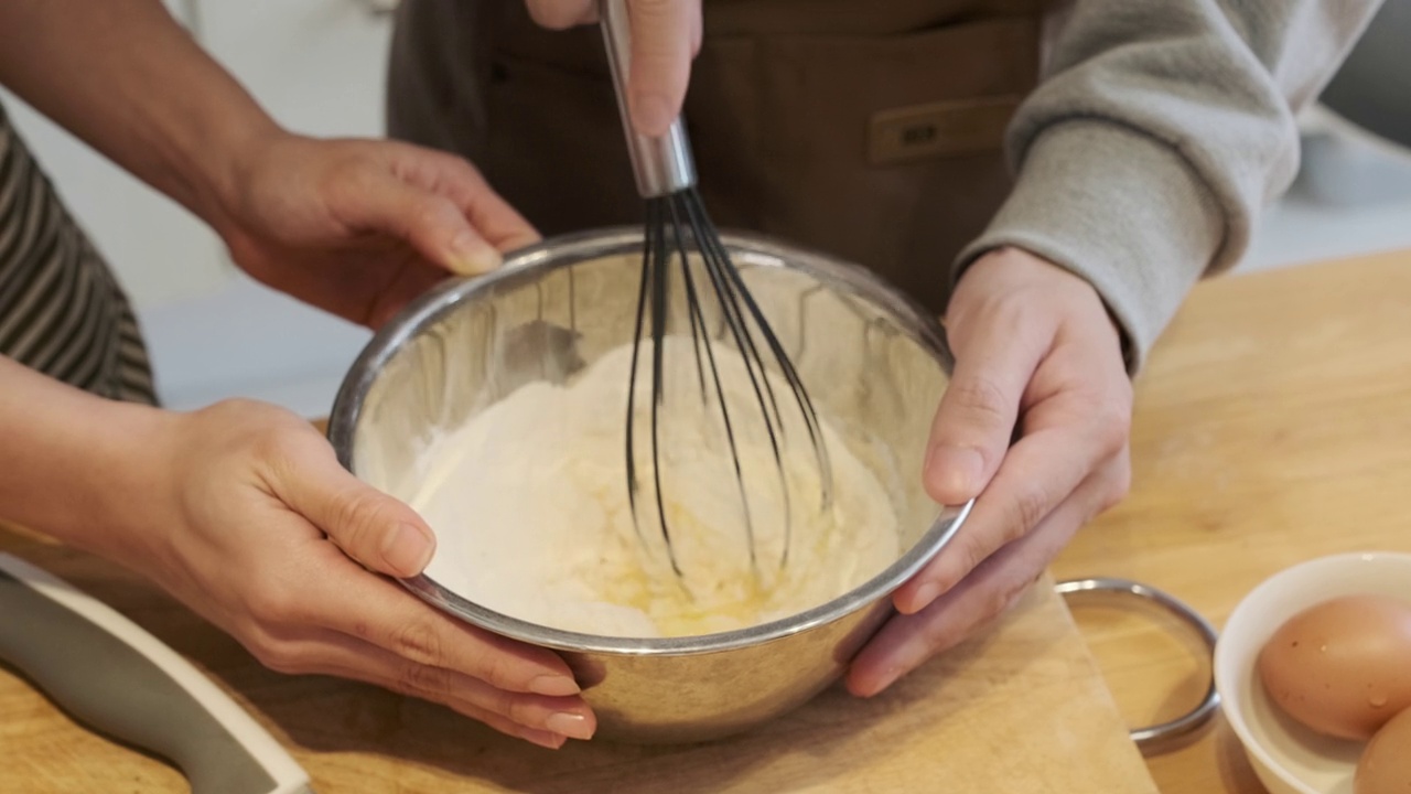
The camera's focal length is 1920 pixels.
the stainless steel mixing bowl at column 589, row 320 physical width ... 21.3 cm
the stainless steel mixing bowl at column 589, row 320 distance from viewpoint ... 72.3 cm
